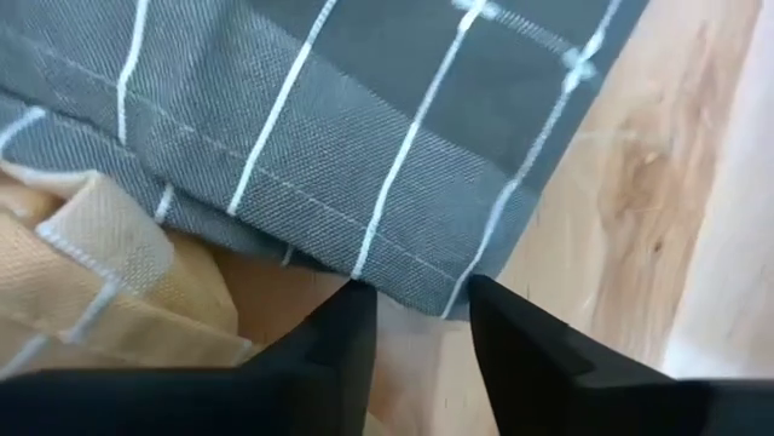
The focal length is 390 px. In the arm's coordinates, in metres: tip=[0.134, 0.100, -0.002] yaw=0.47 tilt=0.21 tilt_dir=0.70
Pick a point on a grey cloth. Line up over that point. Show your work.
Grey cloth: pixel (409, 137)
Spot straight below the gripper: (427, 286)
Error right in the image ≈ -0.009 m
Error up in the image ≈ 0.042 m
Image right, in the arm's axes = (cos(yaw), sin(yaw)) = (cos(0.47), sin(0.47)) = (0.892, 0.453)
Image up, in the arm's axes = (-sin(yaw), cos(yaw)) = (-0.453, 0.892)
Move = error right × image right + error up × image up = -0.009 × (0.892, 0.453) + 0.042 × (-0.453, 0.892) = (-0.027, 0.033) m
Target = tip + move = (0.134, 0.100) + (-0.027, 0.033) = (0.107, 0.133) m
Length of the move = √((-0.027)² + 0.033²) = 0.043 m
Lined up to begin with (within 0.02 m)? 0.043 ≥ 0.02, so no
